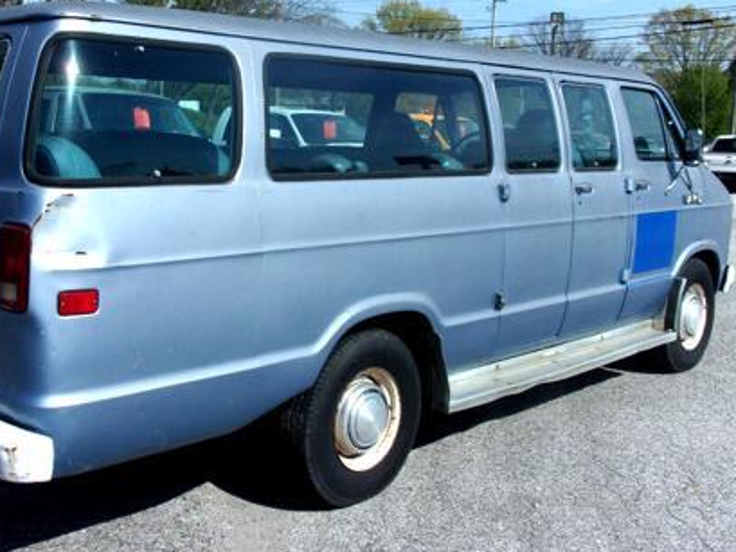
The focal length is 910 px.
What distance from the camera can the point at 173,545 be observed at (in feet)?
12.0

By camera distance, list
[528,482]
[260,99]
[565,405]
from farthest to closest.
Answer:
[565,405]
[528,482]
[260,99]

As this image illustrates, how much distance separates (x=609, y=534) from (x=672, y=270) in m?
2.72

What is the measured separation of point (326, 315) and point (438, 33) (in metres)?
54.5

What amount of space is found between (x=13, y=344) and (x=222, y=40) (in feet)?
4.56

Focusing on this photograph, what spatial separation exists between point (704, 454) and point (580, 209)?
1.47 m

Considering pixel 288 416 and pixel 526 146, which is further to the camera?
pixel 526 146

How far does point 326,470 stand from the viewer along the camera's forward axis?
3.95 meters

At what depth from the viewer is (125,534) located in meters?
3.73

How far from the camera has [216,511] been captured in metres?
3.98

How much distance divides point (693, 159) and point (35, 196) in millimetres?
4935

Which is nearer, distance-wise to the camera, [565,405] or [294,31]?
[294,31]

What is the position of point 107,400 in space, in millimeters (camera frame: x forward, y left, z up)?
(3079, 891, -425)

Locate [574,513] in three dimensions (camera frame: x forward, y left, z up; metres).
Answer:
(4.25, -0.92, -1.06)

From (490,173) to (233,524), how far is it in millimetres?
2110

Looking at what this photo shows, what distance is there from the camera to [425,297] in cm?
425

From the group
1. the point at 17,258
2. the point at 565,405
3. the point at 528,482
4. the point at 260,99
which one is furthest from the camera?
the point at 565,405

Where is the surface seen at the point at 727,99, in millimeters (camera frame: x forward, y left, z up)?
(58775, -22479, 11120)

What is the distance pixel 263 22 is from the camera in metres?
3.70

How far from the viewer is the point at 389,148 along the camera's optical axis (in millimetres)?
4212

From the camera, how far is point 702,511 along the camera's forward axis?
173 inches

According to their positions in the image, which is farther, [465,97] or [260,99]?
[465,97]

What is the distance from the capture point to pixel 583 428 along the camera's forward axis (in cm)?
545
